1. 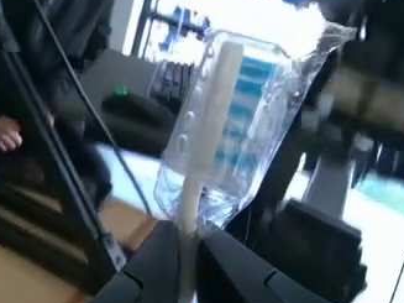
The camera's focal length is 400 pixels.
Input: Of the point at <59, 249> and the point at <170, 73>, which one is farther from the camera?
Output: the point at <170, 73>
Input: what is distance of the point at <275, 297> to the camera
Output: 6.6 centimetres
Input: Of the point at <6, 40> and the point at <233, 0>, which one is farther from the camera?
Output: the point at <233, 0>
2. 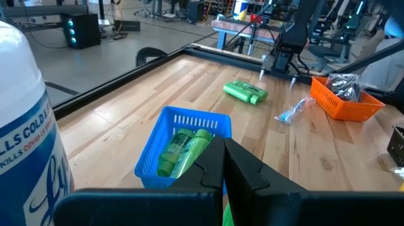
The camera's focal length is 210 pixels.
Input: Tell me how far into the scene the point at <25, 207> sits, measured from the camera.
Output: 9.8 centimetres
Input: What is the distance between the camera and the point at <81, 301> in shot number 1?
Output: 36.7 centimetres
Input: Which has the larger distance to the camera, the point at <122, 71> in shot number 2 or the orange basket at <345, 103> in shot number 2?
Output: the point at <122, 71> in shot number 2
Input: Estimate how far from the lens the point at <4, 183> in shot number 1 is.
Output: 44.6 centimetres
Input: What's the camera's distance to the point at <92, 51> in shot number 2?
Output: 335.0 centimetres
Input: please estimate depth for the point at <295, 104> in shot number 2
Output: 56.0 centimetres
